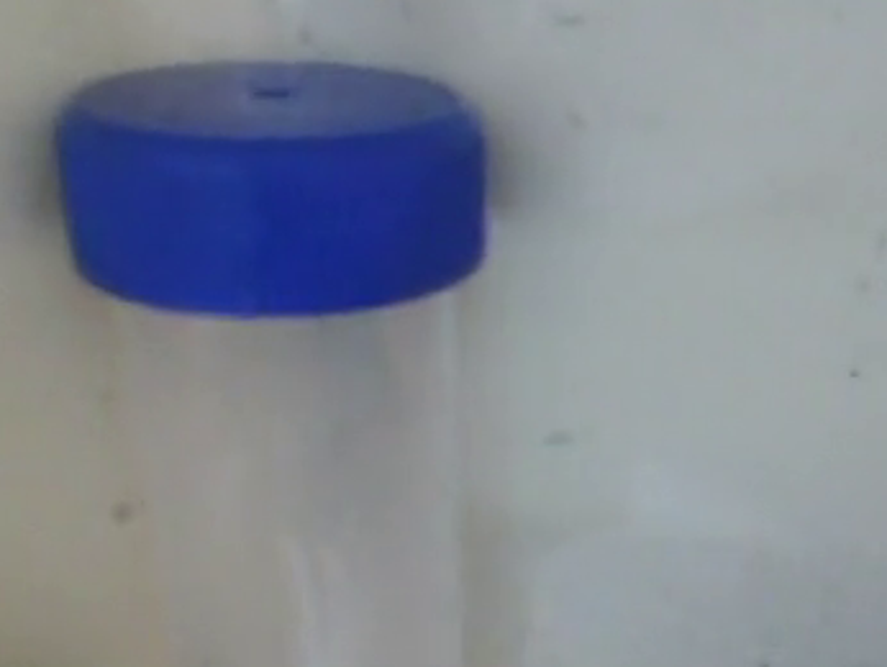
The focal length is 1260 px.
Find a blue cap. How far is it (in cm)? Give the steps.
Pixel: (232, 191)
Endpoints: (62, 189), (483, 189)
Size in pixels = 483 − 62 = 421 px
Real size ≈ 3.0 cm
Distance from the camera = focal length × real size ÷ size in pixels = 1260 × 3.0 ÷ 421 = 9.0 cm
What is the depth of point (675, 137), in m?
0.103
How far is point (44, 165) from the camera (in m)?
0.108
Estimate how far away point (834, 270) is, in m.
0.104
